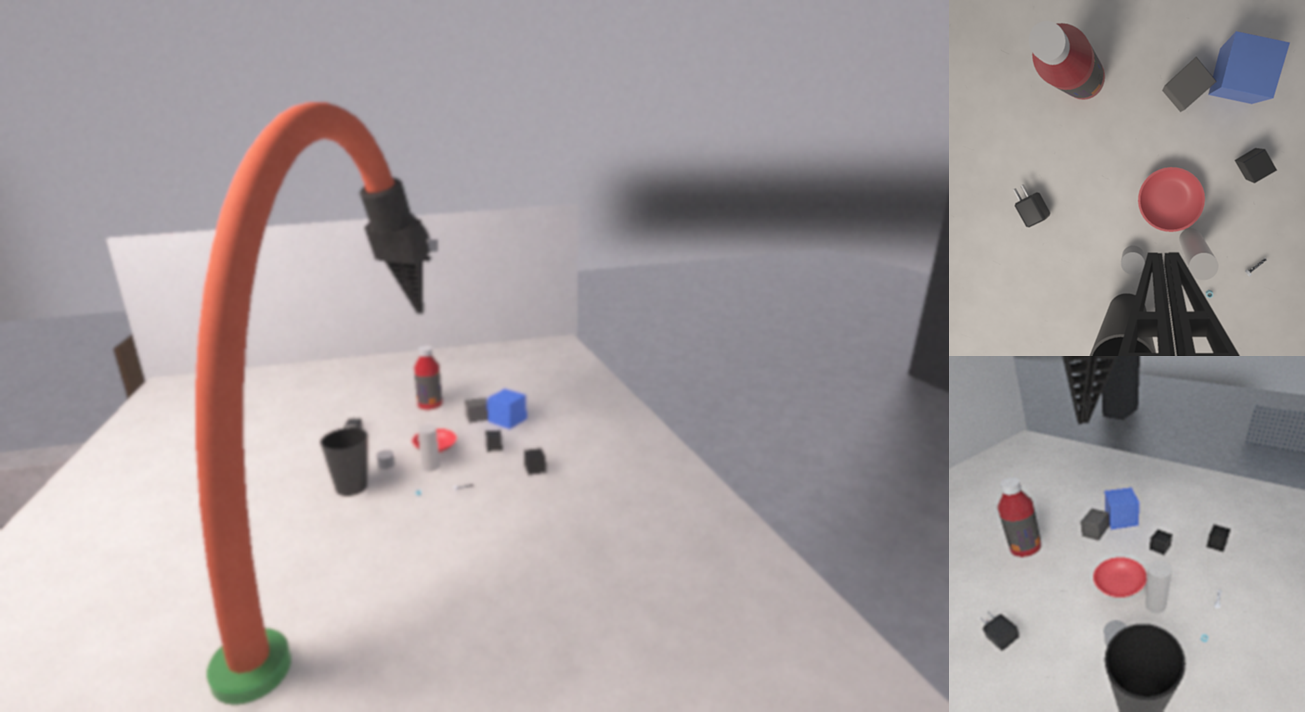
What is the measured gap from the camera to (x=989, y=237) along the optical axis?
39.3 cm

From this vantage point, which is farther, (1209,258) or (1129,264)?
(1129,264)

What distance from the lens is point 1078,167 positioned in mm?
369

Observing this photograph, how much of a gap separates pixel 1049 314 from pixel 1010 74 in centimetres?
35.2

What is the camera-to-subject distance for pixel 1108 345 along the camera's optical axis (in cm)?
36.0

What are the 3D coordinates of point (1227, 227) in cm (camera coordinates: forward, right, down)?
(37.3, 14.0, 7.0)

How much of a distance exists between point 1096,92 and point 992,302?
352 millimetres

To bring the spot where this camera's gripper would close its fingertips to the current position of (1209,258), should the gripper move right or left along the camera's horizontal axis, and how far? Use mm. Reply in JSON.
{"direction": "right", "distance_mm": 78}

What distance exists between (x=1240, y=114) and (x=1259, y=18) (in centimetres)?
11.6

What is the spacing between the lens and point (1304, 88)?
33.8cm

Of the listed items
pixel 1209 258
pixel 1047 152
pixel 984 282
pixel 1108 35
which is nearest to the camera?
pixel 1209 258

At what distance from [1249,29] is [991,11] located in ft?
1.076

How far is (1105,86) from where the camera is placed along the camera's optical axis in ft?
1.147

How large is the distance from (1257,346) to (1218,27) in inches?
17.87

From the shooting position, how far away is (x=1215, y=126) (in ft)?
1.153

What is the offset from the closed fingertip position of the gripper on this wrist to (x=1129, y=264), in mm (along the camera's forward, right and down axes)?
(256, -12, 86)

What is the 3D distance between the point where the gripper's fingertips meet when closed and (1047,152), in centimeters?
29.5

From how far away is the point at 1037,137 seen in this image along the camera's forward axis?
14.38 inches

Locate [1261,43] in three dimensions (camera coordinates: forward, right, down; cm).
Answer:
(27.9, 14.1, -14.2)

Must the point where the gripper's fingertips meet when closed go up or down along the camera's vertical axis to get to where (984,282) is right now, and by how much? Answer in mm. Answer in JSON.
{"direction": "down", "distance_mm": 127}

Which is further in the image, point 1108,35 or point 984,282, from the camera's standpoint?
point 984,282

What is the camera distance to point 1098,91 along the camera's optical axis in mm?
344

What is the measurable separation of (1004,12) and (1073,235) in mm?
309

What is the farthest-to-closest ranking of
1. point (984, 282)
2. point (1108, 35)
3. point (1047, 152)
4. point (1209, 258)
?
point (984, 282)
point (1047, 152)
point (1108, 35)
point (1209, 258)

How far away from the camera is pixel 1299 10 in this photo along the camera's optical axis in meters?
0.324

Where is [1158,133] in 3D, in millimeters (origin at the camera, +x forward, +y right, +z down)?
(356, 42, -60)
